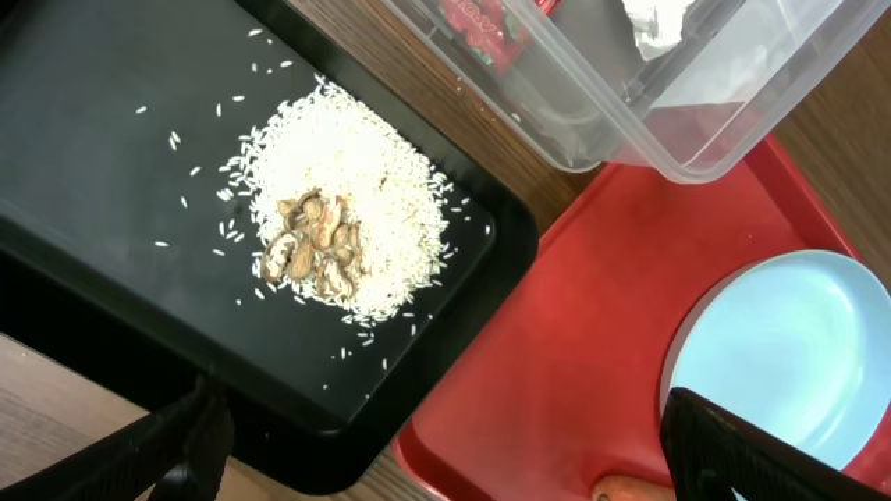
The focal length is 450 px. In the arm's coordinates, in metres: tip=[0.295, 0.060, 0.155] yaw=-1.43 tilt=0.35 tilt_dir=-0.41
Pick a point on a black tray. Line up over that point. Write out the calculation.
Black tray: pixel (100, 56)
Spot straight below the gripper: (391, 268)
Error right in the image ≈ -0.135 m
Error up in the image ≈ 0.105 m
Image right, in the arm's axes = (cos(yaw), sin(yaw)) = (cos(-1.43), sin(-1.43)) = (0.140, -0.990)
Image up, in the arm's axes = (-sin(yaw), cos(yaw)) = (0.990, 0.140)
Move = error right × image right + error up × image up = -0.135 × (0.140, -0.990) + 0.105 × (0.990, 0.140) = (0.085, 0.148) m
Target = tip + move = (0.295, 0.060) + (0.085, 0.148) = (0.380, 0.208) m
Distance to move = √(0.085² + 0.148²) = 0.171 m
Already lined up (within 0.02 m)? 0.171 ≥ 0.02, so no
